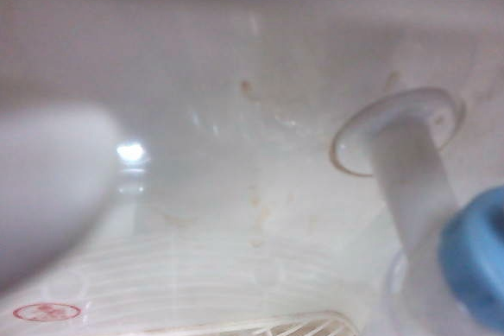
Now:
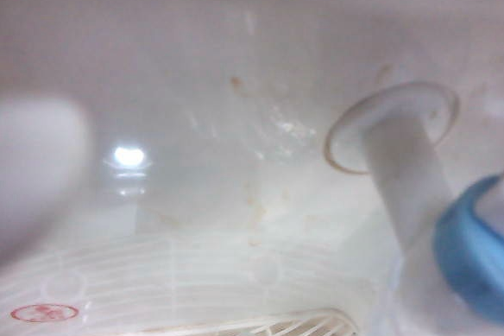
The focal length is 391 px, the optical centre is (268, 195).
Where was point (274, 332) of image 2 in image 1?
[274, 334]
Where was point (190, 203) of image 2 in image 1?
[195, 205]
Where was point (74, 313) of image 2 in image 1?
[76, 312]
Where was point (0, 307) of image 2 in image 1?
[1, 306]
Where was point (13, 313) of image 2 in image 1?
[15, 312]
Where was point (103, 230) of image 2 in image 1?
[109, 230]
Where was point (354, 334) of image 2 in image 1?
out of view
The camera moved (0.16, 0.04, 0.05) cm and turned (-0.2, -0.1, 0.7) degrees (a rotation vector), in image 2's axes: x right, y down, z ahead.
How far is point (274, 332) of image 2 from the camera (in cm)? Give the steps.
Same point in image 1: (274, 334)
Lens distortion: small
With the camera's turn undone = (274, 334) rotated by (0.2, 0.1, -0.7) degrees = (276, 332)
Disparity in x = 276 - 274 = 2 px, too small to triangulate
Depth by eye ≈ 23.8 cm
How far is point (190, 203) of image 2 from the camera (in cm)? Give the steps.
Same point in image 1: (195, 205)
Lens distortion: small
With the camera's turn undone = (195, 205) rotated by (0.2, 0.1, -0.7) degrees = (196, 205)
Disparity in x = 196 - 190 = 6 px, too small to triangulate
Depth by eye ≈ 11.0 cm
